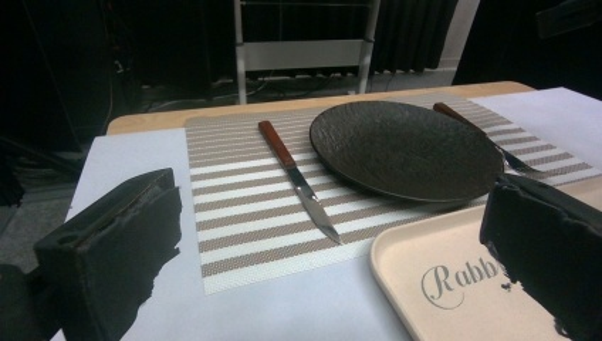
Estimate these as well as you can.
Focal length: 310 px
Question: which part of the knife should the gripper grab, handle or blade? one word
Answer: Handle

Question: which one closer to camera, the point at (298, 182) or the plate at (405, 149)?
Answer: The point at (298, 182) is nearer.

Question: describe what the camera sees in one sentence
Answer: A table with a striped placemat holding a dark round plate between wooden-handled cutlery, with a cream tray in front and black gripper fingers at the sides.

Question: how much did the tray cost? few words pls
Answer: Can't tell from a photo.

